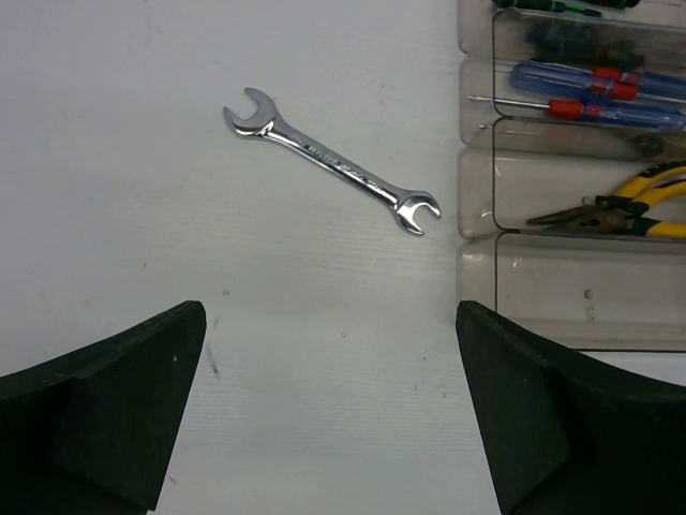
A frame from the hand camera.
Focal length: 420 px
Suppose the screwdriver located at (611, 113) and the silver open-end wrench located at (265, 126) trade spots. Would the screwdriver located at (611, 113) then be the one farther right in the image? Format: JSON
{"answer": "no"}
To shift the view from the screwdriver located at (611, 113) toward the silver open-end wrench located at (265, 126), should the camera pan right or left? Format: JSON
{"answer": "left"}
